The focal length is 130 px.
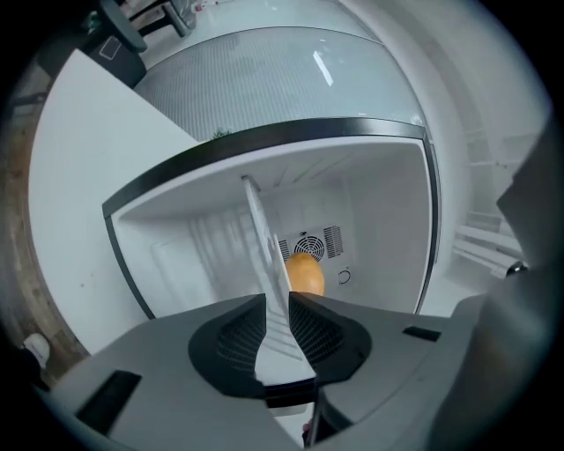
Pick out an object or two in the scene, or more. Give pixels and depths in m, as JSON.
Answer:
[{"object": "orange", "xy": [306, 276], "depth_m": 0.172}]

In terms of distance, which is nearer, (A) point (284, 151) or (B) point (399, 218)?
(A) point (284, 151)

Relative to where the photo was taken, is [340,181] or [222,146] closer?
[222,146]

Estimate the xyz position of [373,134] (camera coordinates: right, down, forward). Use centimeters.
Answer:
(9.1, -9.1, 10.2)

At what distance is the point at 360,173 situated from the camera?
0.25m

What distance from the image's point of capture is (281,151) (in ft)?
0.32

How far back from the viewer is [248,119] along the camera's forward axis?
1.716 feet

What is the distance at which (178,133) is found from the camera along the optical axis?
1.016 feet

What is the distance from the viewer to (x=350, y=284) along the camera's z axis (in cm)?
36.4

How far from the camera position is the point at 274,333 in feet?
0.93

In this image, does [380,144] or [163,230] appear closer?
[380,144]

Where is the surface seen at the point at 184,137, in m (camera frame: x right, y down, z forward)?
(-0.334, -0.300, 0.346)

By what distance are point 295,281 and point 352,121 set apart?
194mm

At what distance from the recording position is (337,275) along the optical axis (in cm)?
35.6

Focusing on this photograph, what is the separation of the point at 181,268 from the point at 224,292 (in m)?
0.15

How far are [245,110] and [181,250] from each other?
67.4 cm

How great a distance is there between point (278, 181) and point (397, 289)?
31.6 cm

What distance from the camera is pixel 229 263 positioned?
1.035ft
